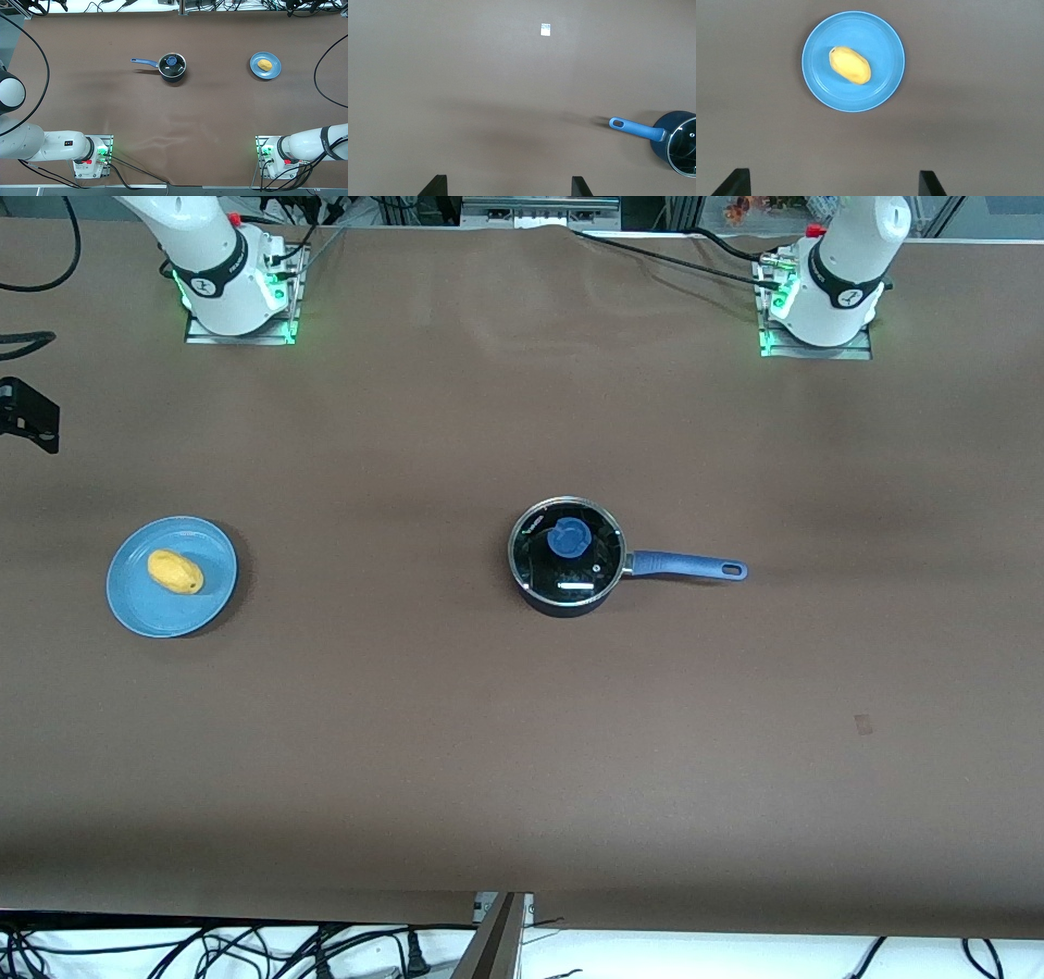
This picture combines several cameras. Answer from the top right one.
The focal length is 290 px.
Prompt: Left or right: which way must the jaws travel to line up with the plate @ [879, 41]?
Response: That's right.

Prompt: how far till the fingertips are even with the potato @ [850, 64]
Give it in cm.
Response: About 35.8 cm along the axis.

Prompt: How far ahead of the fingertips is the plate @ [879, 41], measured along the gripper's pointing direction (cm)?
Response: About 40.8 cm.

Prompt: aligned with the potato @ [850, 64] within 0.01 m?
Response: No.

